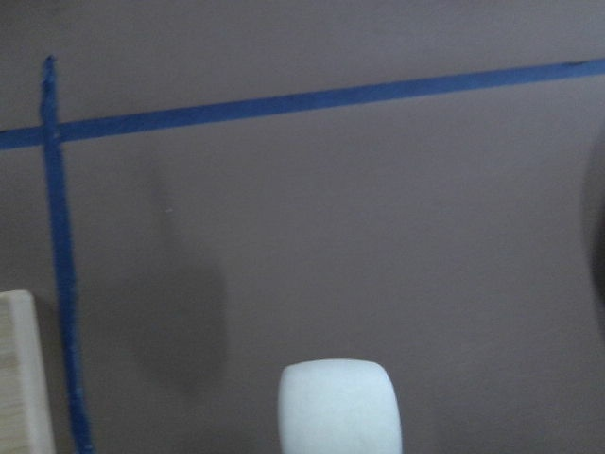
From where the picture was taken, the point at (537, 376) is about 0.253 m away.
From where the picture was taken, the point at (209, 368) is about 0.225 m away.
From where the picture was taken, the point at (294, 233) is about 0.238 m away.
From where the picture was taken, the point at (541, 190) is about 0.265 m away.
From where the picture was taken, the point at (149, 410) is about 0.220 m away.
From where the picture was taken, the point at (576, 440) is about 0.253 m away.
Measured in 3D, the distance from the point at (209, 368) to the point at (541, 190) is 0.217 m.
